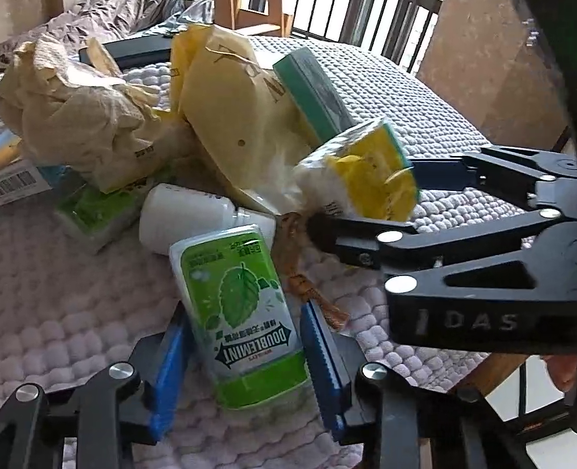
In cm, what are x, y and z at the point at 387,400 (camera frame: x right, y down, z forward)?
(2.5, 3.9, 6.7)

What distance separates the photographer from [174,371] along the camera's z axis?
81mm

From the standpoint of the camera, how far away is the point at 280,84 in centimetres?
16.2

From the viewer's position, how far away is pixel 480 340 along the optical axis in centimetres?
7.4

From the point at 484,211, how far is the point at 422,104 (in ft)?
0.582

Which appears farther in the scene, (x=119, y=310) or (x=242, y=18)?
(x=242, y=18)

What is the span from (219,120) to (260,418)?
0.417ft

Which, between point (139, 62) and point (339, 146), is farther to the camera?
point (139, 62)

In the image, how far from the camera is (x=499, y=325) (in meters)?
0.069

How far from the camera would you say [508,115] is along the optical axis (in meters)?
0.840

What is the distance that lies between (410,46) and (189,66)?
5.610 ft

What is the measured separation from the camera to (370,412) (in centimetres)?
6.7

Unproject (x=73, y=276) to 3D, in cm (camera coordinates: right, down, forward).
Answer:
(-9.7, 1.9, 12.2)

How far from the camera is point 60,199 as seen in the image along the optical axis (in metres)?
0.127

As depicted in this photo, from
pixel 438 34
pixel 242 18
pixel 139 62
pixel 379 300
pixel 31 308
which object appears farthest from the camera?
pixel 242 18

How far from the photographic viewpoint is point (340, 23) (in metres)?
1.793

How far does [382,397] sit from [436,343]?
0.97 inches
